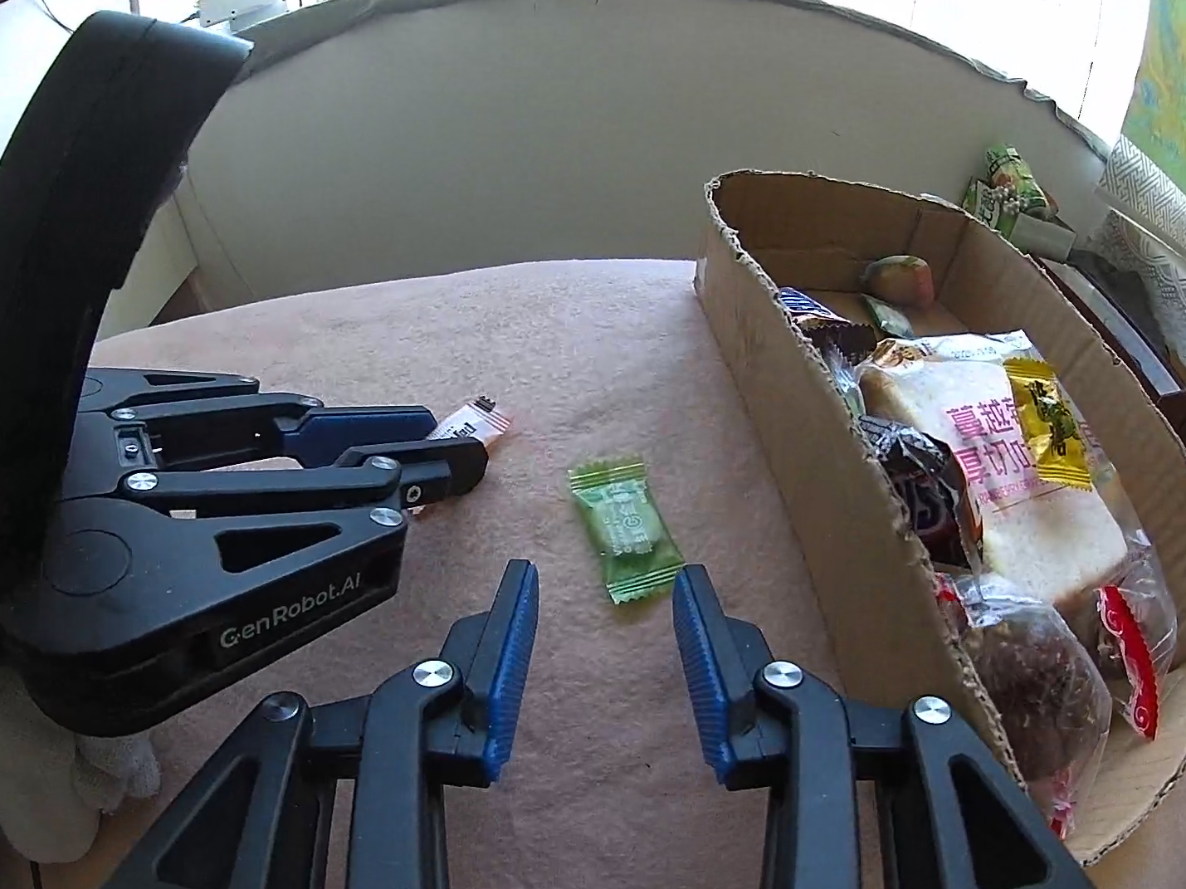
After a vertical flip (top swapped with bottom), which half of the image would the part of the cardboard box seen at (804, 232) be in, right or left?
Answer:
right
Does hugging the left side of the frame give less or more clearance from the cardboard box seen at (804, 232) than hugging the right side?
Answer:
more
